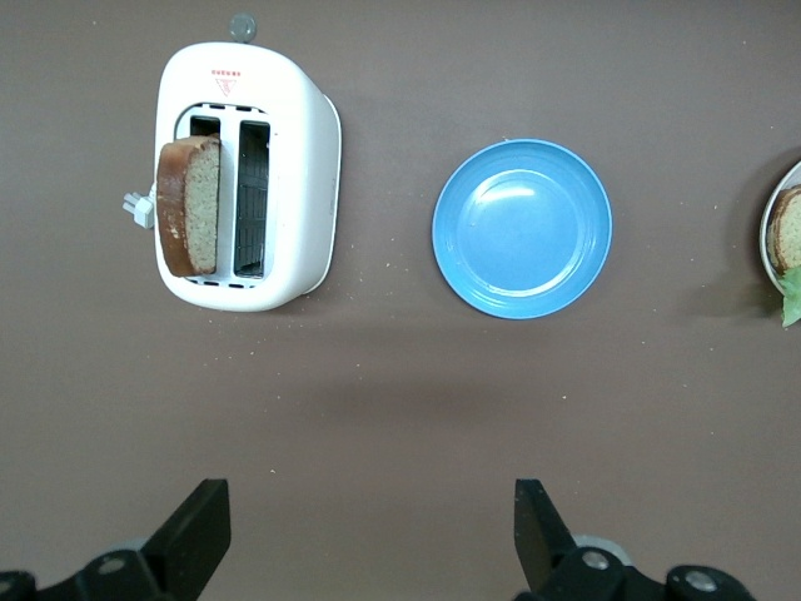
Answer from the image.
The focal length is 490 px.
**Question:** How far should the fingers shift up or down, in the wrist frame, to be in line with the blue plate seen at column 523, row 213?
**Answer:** Up 133 mm.

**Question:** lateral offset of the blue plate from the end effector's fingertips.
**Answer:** Right 145 mm.

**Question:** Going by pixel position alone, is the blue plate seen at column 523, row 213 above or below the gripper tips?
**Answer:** Above.

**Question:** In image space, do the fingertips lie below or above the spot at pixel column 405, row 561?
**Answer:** Above.

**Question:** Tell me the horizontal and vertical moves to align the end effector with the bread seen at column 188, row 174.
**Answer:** Left 143 mm; up 139 mm.

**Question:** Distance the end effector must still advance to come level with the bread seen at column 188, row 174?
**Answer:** 190 mm.

